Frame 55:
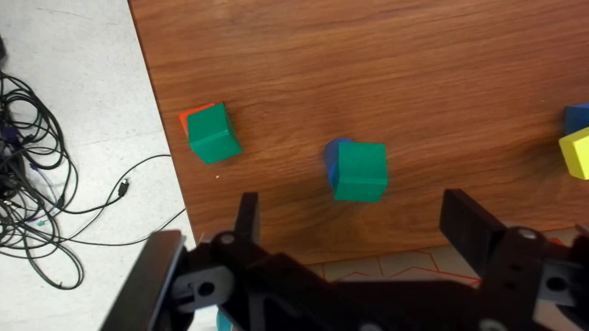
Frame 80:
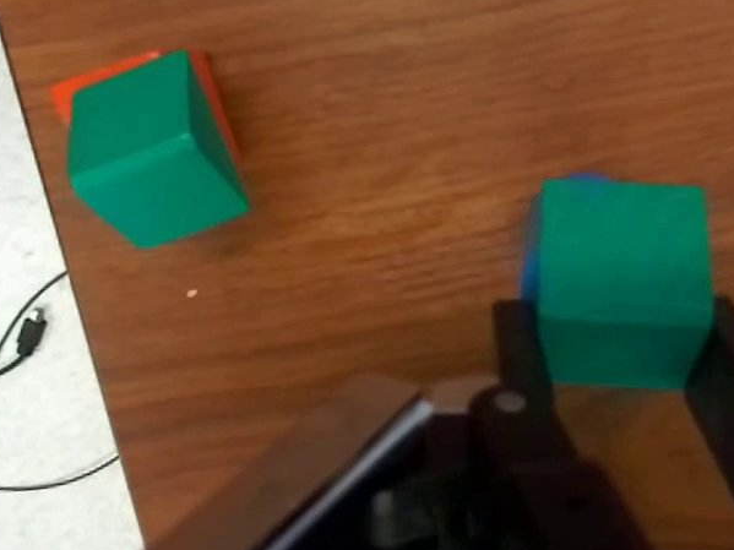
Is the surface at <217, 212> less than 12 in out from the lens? yes
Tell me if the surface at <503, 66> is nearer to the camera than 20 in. yes
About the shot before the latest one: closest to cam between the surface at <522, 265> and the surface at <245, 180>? the surface at <522, 265>
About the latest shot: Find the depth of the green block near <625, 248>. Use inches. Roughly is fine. 7 in
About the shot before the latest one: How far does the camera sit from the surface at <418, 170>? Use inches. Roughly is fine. 12 in
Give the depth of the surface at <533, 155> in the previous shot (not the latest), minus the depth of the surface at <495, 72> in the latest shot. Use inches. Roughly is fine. 2 in
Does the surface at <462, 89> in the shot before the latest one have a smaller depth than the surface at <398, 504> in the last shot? no
